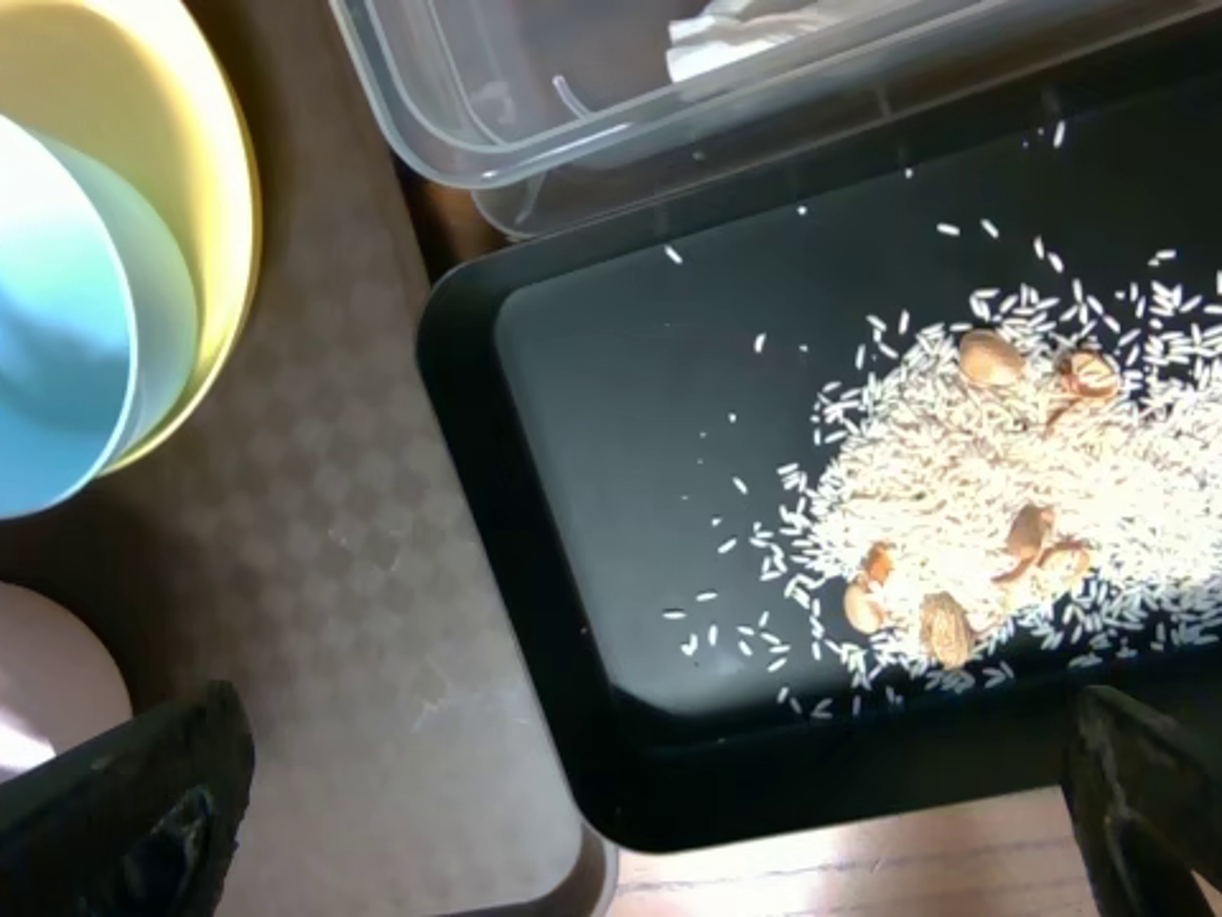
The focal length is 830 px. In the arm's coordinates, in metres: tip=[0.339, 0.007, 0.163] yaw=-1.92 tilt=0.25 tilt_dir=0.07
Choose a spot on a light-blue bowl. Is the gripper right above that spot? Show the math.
Light-blue bowl: at (19, 296)
Going straight down, the gripper lands at: (706, 458)
Error right in the picture ≈ -0.229 m
Error up in the picture ≈ 0.051 m
Picture right, in the arm's axes = (cos(yaw), sin(yaw)) = (cos(-1.92), sin(-1.92)) = (-0.342, -0.940)
Picture up, in the arm's axes = (-sin(yaw), cos(yaw)) = (0.940, -0.342)
Move = error right × picture right + error up × picture up = -0.229 × (-0.342, -0.940) + 0.051 × (0.940, -0.342) = (0.126, 0.198) m
New position = tip + move = (0.339, 0.007) + (0.126, 0.198) = (0.465, 0.205) m
Distance to move = √(0.126² + 0.198²) = 0.235 m
Lined up (within 0.02 m)? 0.235 ≥ 0.02, so no
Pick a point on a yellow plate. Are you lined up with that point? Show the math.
Yellow plate: at (98, 67)
Going straight down, the gripper lands at: (706, 458)
Error right in the picture ≈ -0.190 m
Error up in the picture ≈ 0.120 m
Picture right, in the arm's axes = (cos(yaw), sin(yaw)) = (cos(-1.92), sin(-1.92)) = (-0.342, -0.940)
Picture up, in the arm's axes = (-sin(yaw), cos(yaw)) = (0.940, -0.342)
Move = error right × picture right + error up × picture up = -0.190 × (-0.342, -0.940) + 0.120 × (0.940, -0.342) = (0.178, 0.138) m
New position = tip + move = (0.339, 0.007) + (0.178, 0.138) = (0.517, 0.145) m
Distance to move = √(0.178² + 0.138²) = 0.225 m
Lined up (within 0.02 m)? 0.225 ≥ 0.02, so no
